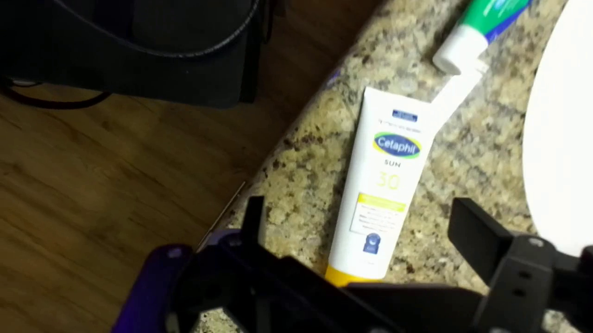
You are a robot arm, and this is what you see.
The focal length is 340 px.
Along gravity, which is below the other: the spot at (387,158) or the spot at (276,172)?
The spot at (276,172).

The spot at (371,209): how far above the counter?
1.0 inches.

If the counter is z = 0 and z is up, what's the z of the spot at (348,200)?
0.8 inches.

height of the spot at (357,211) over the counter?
0.9 inches.

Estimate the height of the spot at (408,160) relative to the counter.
0.8 inches.

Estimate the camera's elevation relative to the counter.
10.0 inches.

